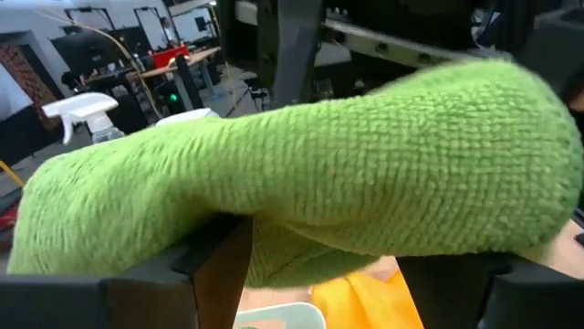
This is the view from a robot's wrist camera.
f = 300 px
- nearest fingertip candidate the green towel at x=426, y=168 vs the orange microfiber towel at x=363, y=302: green towel
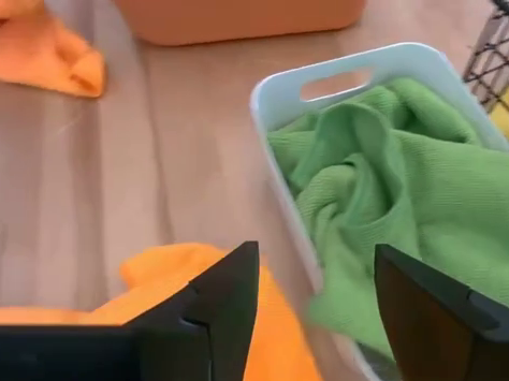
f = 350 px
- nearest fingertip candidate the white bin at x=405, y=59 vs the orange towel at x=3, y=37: white bin
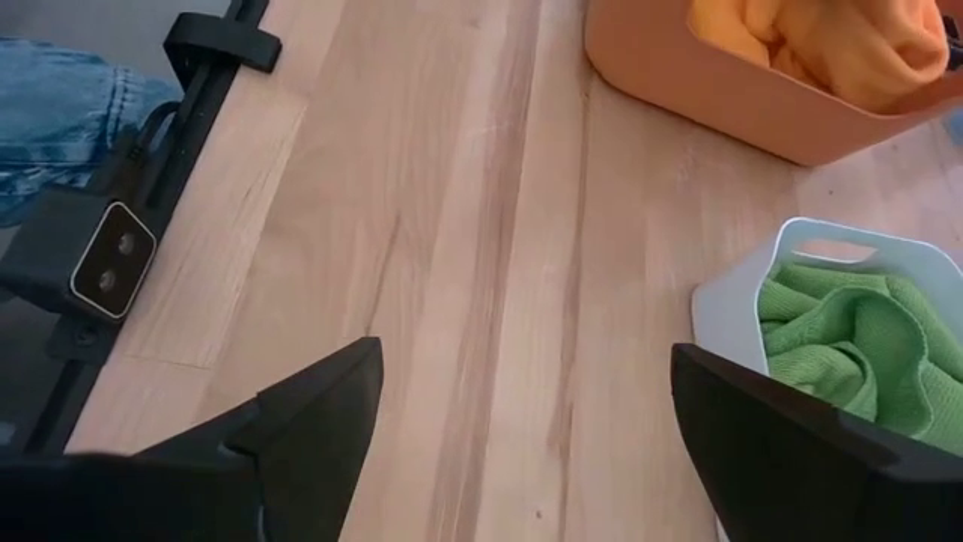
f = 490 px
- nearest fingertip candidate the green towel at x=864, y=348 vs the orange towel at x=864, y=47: green towel
